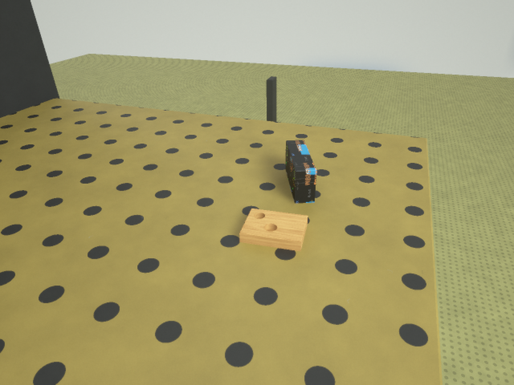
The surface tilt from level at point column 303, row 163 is 0°.
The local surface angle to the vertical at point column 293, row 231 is 90°.
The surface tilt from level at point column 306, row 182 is 90°.
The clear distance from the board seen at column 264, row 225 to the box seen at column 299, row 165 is 38 millimetres.
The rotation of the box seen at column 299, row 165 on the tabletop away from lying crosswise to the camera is 87°.
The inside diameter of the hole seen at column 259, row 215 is 12 millimetres.
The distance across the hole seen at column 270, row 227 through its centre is 14 millimetres.
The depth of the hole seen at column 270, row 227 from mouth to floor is 7 millimetres.
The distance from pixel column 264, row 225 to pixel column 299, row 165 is 88 millimetres.
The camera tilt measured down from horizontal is 31°.
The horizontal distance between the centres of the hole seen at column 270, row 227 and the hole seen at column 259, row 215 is 24 millimetres.
